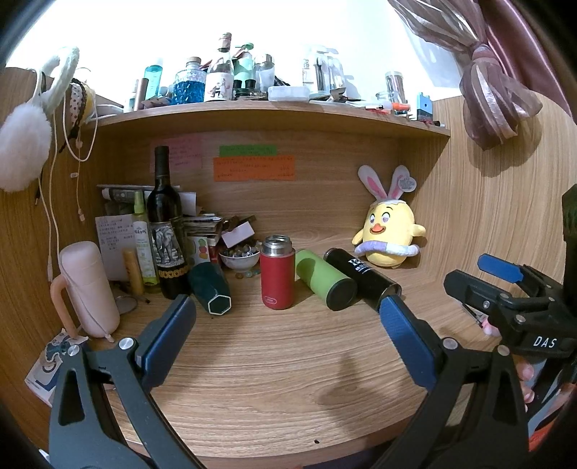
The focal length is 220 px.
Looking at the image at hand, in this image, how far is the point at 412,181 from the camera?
53.3cm

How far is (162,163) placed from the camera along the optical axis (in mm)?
340

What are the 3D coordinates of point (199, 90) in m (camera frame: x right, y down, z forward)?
(-0.157, -0.253, 0.310)

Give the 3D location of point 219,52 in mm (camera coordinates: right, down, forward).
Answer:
(-131, -345, 303)

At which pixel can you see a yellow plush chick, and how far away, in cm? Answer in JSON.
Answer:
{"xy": [387, 238], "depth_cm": 50.1}

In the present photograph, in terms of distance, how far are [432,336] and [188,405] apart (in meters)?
0.264

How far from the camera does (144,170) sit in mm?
482

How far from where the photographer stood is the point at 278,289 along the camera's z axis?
375 millimetres

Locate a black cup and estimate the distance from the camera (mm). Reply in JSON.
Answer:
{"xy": [362, 283], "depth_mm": 391}

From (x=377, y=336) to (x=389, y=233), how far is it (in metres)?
0.274

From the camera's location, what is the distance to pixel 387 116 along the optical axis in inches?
13.44

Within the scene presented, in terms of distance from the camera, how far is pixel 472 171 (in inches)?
13.08

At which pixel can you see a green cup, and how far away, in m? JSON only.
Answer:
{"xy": [324, 284], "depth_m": 0.386}

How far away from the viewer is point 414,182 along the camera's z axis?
0.528m

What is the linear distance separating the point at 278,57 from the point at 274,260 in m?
0.538

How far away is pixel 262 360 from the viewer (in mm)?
272

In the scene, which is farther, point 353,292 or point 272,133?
point 272,133

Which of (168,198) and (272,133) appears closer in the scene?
(168,198)

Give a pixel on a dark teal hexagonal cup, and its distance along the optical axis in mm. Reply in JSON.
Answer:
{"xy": [210, 292], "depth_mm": 349}

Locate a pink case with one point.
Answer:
(88,289)

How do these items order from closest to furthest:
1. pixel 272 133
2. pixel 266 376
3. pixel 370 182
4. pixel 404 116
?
pixel 266 376 < pixel 404 116 < pixel 272 133 < pixel 370 182

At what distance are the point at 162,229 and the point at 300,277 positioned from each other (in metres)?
0.319

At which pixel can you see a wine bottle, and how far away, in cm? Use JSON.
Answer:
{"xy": [163, 231], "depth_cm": 35.2}
